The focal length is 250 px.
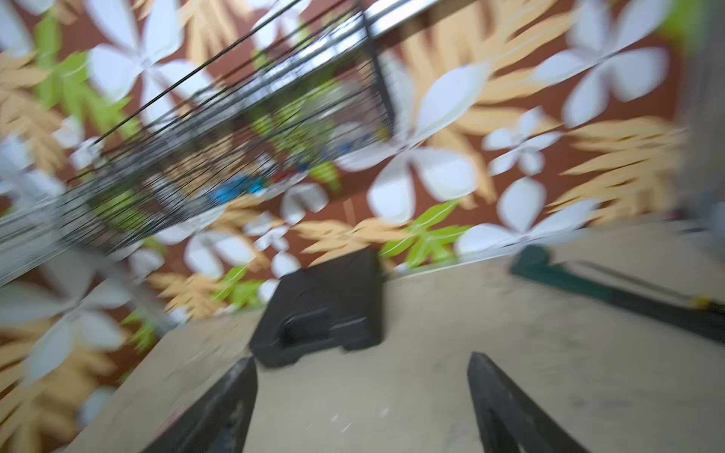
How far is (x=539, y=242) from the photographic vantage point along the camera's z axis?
0.448 meters

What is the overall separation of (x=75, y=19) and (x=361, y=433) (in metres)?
0.727

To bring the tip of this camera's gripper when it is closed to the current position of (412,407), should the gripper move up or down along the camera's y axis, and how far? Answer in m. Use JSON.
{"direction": "down", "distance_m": 0.158}

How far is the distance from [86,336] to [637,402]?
1019 mm

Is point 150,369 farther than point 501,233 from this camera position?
Yes

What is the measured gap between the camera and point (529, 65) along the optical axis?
35.1cm

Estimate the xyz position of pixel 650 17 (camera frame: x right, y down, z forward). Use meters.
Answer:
(0.354, -0.237, 0.310)

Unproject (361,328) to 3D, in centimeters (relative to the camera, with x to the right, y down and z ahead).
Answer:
(0.2, 14.2, 37.8)

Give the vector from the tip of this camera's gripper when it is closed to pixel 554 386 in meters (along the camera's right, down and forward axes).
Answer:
(0.208, 0.111, 0.178)

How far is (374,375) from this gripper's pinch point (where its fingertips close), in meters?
0.311

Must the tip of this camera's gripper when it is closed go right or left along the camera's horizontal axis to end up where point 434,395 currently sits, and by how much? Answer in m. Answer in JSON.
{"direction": "right", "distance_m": 0.090}

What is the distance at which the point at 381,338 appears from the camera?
1.334 ft

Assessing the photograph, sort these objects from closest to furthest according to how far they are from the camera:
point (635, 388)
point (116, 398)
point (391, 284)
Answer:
1. point (635, 388)
2. point (391, 284)
3. point (116, 398)

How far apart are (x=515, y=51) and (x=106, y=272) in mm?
1012

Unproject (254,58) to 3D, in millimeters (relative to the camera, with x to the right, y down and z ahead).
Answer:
(-163, -239, 390)

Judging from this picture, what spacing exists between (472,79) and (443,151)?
10.3 centimetres

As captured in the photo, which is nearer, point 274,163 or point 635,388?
point 635,388

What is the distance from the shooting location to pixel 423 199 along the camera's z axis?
1.546 ft

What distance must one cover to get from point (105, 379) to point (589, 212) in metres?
1.117

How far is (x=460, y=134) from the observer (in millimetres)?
408

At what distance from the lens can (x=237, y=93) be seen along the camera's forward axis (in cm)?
40.6

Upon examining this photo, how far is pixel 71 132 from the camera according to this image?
0.509 metres

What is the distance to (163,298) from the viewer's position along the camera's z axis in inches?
29.51

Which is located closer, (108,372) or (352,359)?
(352,359)

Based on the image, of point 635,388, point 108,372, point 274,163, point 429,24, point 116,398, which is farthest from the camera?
point 108,372

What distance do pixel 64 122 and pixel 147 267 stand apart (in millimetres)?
350

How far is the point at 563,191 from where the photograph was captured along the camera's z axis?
424 millimetres
